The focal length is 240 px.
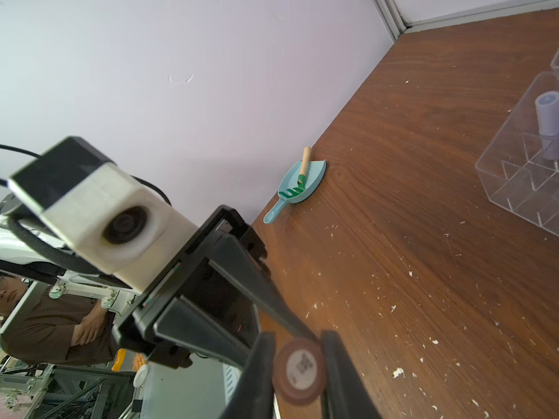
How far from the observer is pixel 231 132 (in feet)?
2.12

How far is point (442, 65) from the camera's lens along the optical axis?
470 millimetres

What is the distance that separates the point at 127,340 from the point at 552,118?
403 millimetres

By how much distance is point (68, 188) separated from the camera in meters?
0.09

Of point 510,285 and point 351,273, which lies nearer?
point 510,285

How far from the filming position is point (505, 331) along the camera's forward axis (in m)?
0.23

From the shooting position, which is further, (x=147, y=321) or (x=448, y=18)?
(x=448, y=18)

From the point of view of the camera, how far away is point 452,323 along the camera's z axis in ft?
0.86

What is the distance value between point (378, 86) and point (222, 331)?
0.66 m

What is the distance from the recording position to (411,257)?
33.1 cm

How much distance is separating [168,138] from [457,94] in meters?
0.63

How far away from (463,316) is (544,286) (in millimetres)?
77

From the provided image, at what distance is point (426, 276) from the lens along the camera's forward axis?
304 millimetres

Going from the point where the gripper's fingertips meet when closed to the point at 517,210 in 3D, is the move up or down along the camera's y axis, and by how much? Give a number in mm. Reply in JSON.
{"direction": "up", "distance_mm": 50}

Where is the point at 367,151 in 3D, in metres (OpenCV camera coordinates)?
(0.195, -0.120, 0.509)

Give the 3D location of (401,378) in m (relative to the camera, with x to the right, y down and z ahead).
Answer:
(0.145, 0.187, 0.272)

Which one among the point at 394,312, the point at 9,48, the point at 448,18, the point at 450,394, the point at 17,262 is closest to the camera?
the point at 450,394

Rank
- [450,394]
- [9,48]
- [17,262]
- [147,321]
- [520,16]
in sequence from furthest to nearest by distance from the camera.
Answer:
1. [9,48]
2. [520,16]
3. [17,262]
4. [450,394]
5. [147,321]

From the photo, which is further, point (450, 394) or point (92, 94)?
point (92, 94)

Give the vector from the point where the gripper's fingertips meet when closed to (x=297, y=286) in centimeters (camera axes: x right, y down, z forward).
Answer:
(3.4, 9.3, 37.1)

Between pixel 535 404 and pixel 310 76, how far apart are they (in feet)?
2.25

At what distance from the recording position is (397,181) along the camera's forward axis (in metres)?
0.41

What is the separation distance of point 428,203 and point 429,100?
227 mm

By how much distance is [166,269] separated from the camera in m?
0.16

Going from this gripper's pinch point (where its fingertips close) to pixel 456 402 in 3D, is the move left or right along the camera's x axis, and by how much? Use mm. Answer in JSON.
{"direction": "right", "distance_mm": 174}

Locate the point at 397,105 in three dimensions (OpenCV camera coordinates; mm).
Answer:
(262, -215, 508)

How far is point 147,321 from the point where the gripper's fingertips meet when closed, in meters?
0.09
